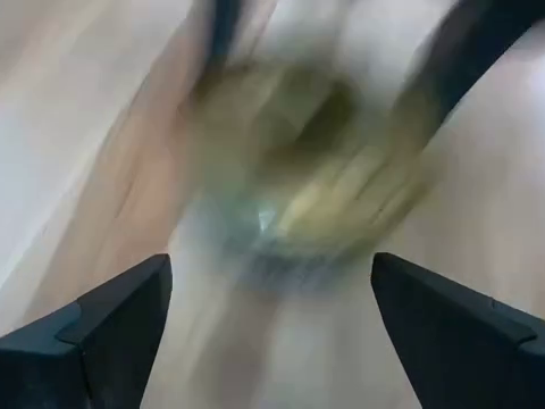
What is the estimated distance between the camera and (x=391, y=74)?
0.659 ft

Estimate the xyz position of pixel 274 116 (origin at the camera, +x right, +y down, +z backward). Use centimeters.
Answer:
(0.0, -4.0, -17.0)

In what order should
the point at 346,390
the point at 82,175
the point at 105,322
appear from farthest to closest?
the point at 82,175, the point at 346,390, the point at 105,322

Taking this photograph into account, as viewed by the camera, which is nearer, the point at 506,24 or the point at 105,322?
the point at 105,322

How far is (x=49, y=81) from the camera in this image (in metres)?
0.16

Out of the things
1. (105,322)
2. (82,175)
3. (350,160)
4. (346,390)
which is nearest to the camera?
(105,322)

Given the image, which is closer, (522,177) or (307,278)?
(307,278)

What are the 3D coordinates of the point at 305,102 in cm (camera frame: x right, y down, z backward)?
(1.6, -4.9, -17.8)

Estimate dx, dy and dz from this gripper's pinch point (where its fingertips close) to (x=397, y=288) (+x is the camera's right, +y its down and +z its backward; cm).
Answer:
(3.0, 0.1, 1.5)

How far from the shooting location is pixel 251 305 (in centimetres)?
12.2

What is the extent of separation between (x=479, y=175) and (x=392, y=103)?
5.2 cm

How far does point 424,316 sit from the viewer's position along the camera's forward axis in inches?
3.32

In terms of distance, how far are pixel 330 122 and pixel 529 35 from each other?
0.08 m

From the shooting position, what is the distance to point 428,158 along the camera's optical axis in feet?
0.57

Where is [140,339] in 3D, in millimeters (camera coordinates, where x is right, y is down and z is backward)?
(-29, 30, -79)

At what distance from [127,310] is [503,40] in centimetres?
13.1

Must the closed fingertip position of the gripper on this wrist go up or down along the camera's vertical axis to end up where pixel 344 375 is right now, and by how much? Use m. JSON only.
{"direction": "down", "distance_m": 0.033}

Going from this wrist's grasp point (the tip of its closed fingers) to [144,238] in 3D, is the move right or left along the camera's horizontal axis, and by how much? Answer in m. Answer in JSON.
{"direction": "left", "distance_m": 0.047}

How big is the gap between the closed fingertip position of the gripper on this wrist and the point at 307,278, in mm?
25

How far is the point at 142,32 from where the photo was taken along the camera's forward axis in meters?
0.18

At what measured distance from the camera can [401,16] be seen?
9.20 inches

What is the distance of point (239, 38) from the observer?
196mm

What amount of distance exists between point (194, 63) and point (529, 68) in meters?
0.19

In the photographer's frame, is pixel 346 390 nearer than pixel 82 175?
Yes

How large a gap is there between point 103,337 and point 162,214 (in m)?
0.07

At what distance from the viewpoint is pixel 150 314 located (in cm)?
8.5

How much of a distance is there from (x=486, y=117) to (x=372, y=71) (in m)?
0.06
